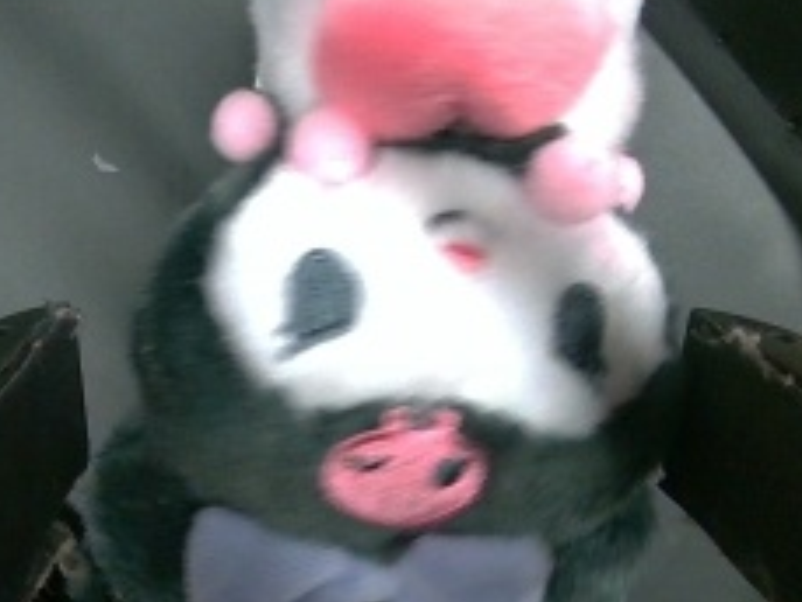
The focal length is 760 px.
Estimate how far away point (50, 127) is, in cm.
13.0
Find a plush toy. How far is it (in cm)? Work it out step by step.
Location: (379, 460)
Endpoints: (161, 258), (666, 359)
Span in the image = √((666 − 161)² + (359 − 258)²) = 515 px
True span ≈ 5.6 cm
Distance from the camera = focal length × true span ÷ span in the image = 760 × 5.6 ÷ 515 = 8.3 cm
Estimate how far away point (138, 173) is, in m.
0.13
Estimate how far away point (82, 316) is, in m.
0.13
